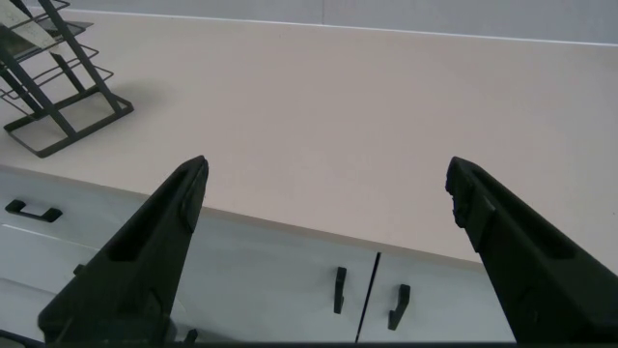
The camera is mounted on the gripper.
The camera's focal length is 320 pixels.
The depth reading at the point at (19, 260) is 710 mm.
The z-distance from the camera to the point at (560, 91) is 461 mm.
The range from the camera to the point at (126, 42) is 609 mm.
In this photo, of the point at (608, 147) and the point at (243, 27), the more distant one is the point at (243, 27).
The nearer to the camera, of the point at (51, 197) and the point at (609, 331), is the point at (609, 331).
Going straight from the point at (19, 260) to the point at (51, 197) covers 371 mm.
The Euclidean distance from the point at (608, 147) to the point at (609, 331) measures 456 mm.
